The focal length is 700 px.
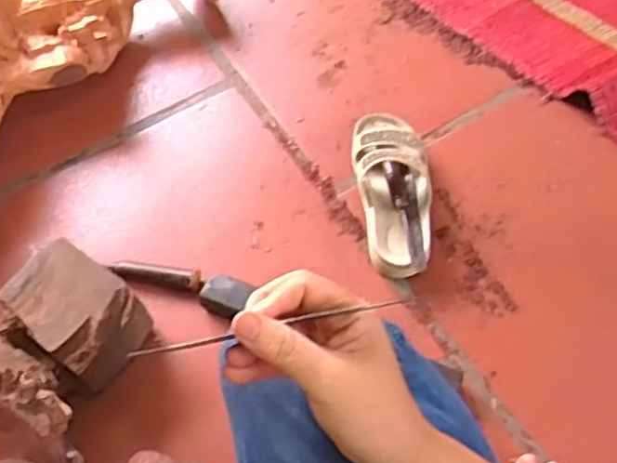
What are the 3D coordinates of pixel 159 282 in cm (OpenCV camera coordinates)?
(-17.7, 6.0, 82.6)

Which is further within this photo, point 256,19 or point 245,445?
point 256,19

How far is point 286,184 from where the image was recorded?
910mm

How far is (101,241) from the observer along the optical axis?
87.2 cm

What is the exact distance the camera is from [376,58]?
101.3 centimetres

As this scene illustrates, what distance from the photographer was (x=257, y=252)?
0.85m

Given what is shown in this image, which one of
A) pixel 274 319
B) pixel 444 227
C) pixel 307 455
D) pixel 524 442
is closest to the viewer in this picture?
pixel 274 319

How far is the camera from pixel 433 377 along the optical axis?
0.48 metres

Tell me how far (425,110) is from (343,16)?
0.719ft

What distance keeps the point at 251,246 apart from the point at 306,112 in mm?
226

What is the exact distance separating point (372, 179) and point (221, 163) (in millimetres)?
211

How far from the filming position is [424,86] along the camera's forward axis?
977 mm

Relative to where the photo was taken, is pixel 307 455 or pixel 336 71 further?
pixel 336 71

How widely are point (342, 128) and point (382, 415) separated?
63.1cm

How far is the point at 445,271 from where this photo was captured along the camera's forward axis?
32.40 inches

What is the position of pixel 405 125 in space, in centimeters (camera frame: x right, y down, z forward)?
(12.6, -13.7, 91.4)

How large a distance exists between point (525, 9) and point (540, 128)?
0.752 ft

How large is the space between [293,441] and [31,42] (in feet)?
2.40

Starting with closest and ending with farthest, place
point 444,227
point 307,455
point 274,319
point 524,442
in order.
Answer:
point 274,319, point 307,455, point 524,442, point 444,227

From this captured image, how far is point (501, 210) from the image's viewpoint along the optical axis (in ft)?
2.88

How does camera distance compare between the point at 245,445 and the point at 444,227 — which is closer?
the point at 245,445

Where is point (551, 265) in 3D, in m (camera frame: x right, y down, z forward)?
(0.294, 0.041, 0.857)

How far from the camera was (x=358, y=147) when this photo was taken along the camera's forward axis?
2.936ft
